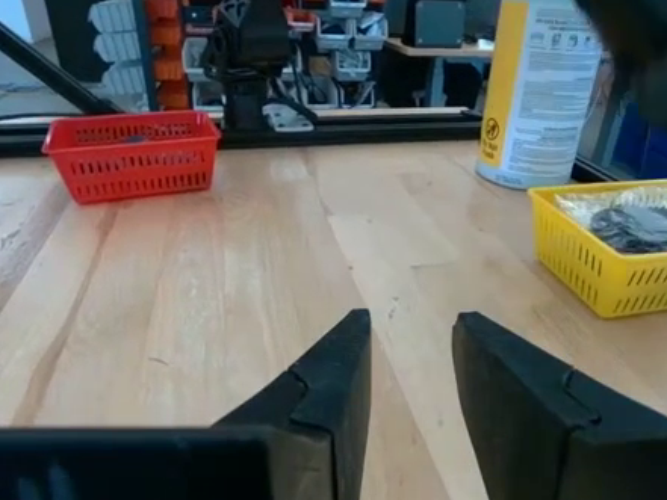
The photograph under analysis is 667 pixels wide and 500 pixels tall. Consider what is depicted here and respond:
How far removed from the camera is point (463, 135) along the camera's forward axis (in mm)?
671

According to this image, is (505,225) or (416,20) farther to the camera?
(416,20)

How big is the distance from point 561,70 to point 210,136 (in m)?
0.34

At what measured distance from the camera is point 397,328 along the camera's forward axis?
315mm

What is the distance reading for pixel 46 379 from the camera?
0.900 ft

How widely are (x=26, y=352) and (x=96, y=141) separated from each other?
0.988ft

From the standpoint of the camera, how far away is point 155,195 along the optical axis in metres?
0.49

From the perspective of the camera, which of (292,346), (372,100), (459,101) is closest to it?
(292,346)

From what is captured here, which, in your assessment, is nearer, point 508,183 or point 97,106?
point 508,183

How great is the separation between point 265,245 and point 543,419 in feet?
1.17

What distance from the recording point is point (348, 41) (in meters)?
1.97

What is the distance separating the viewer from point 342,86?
6.864 feet

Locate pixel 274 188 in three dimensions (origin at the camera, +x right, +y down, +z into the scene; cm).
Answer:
(-6.0, -6.4, 51.2)

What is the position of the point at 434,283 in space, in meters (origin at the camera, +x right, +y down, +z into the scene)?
(0.075, 0.025, 0.360)

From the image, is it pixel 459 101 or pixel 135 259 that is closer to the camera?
pixel 135 259

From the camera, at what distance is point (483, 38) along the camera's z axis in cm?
213.0

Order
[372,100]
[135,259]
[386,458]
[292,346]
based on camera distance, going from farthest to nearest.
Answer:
[372,100], [135,259], [292,346], [386,458]

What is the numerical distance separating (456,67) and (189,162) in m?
2.14

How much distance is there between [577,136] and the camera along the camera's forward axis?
1.632 ft

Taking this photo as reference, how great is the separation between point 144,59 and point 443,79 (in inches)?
55.34

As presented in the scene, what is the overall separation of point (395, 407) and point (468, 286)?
133 millimetres

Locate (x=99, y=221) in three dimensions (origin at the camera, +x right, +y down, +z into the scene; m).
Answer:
(-0.204, -0.025, 0.441)

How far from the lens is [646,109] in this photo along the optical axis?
223mm
